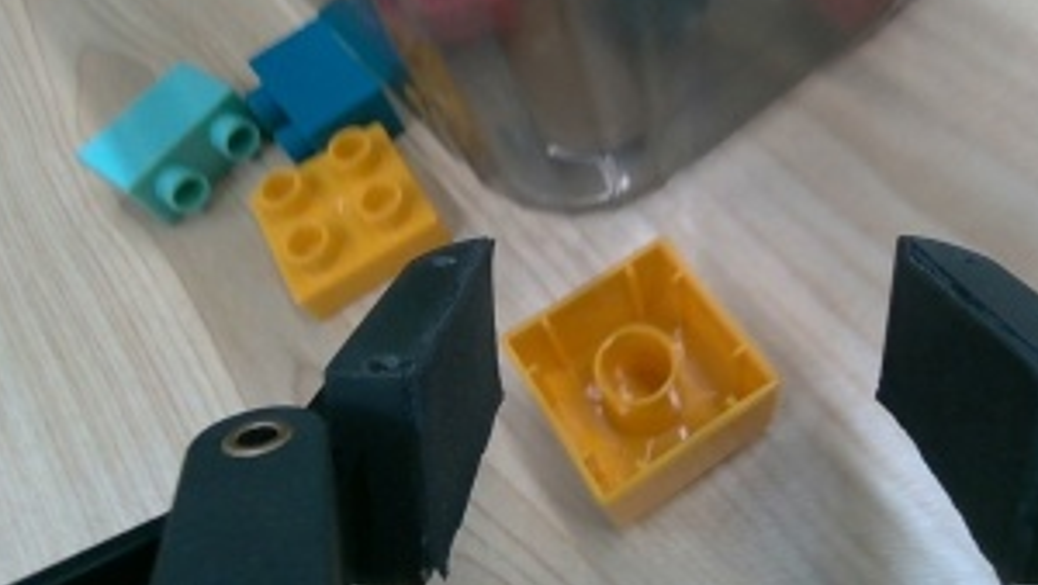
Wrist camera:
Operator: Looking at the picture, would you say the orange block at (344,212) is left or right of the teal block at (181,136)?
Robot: Right.
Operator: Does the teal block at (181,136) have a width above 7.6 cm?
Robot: No.
